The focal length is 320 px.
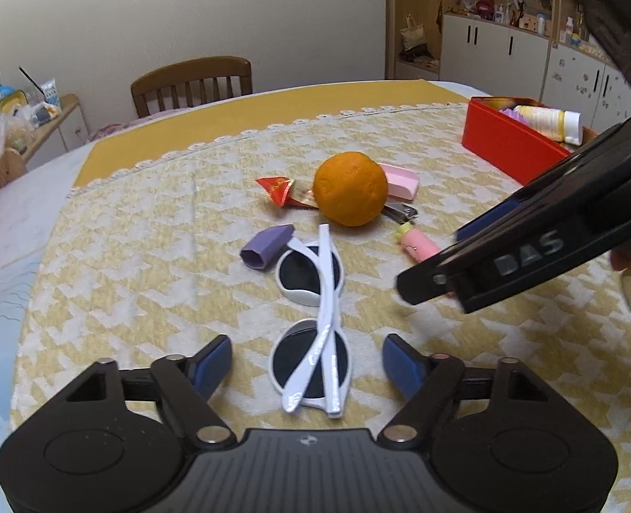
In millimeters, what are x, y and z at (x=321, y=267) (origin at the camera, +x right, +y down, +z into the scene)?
(3, 6, 182)

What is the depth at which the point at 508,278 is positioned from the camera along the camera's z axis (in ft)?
0.294

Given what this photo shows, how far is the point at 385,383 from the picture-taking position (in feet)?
0.486

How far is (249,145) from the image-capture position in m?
0.349

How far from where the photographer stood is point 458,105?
47.8 cm

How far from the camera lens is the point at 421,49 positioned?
2.532m

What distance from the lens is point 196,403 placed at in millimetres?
70

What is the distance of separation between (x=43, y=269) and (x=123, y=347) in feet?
0.491

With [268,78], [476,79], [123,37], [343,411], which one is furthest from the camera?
[476,79]

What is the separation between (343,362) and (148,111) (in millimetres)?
1178

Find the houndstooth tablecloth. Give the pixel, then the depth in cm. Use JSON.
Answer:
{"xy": [139, 244], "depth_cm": 23.1}

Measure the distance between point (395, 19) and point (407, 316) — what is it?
10.819 ft

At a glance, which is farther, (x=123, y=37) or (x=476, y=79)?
(x=476, y=79)

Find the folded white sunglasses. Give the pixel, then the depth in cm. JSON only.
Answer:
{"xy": [316, 322], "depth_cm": 16.5}

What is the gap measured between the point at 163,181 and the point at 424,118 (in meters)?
0.360

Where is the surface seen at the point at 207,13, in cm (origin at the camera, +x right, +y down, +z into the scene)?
(-37.1, -85.7, 83.1)

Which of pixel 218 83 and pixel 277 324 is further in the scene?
pixel 218 83

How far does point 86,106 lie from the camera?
0.830 metres

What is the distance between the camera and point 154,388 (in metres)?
0.084
